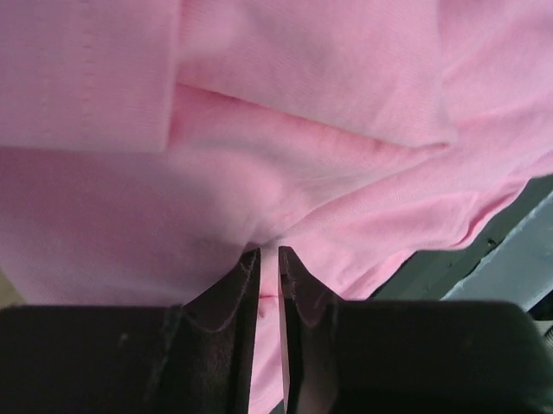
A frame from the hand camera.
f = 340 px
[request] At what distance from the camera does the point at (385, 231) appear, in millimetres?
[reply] 178mm.
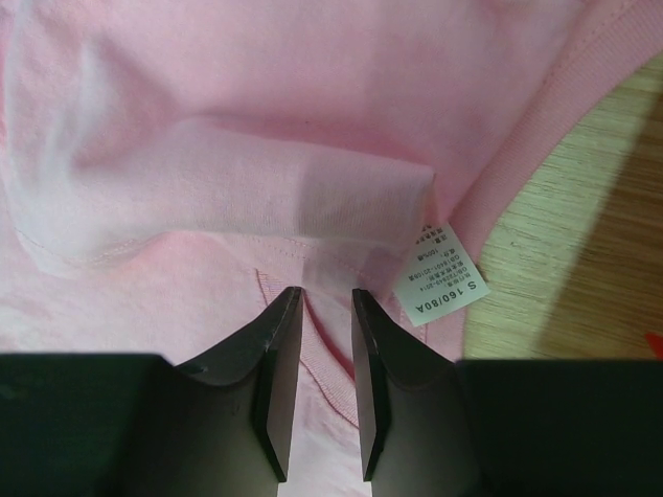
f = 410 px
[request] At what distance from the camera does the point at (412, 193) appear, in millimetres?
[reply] 105mm.
